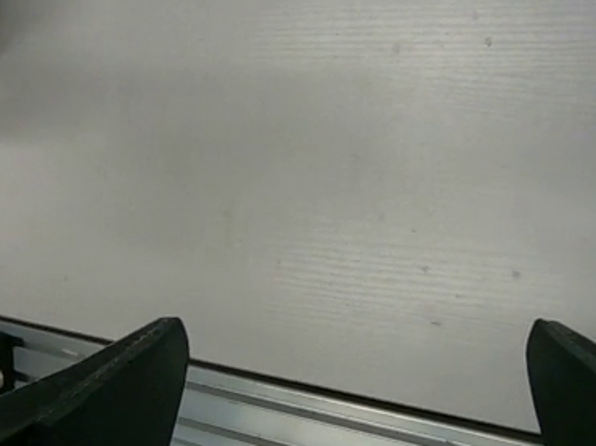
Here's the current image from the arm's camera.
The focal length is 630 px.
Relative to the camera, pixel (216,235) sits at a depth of 439 millimeters.
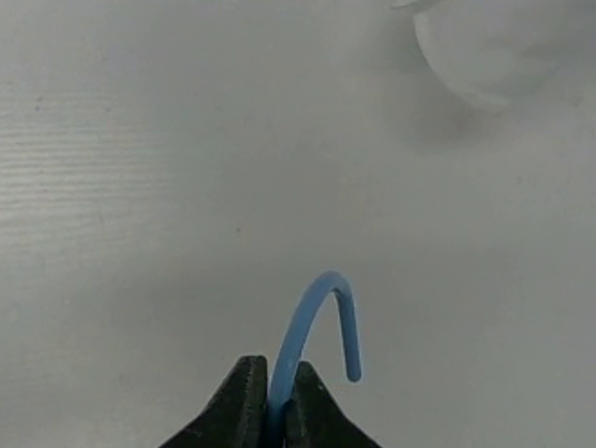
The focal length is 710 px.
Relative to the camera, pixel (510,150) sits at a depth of 427 millimeters.
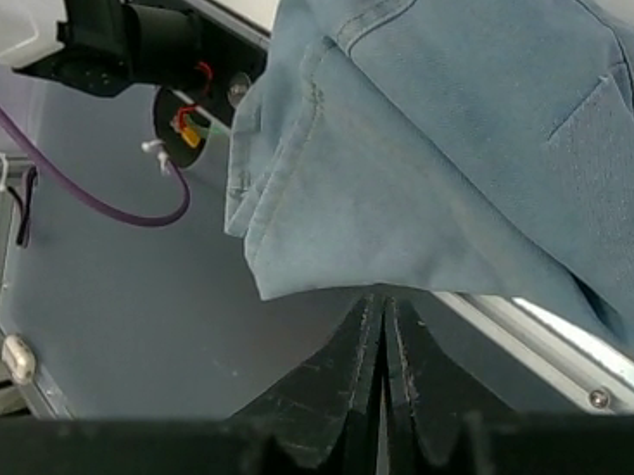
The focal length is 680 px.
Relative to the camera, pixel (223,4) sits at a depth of 559 millimeters.
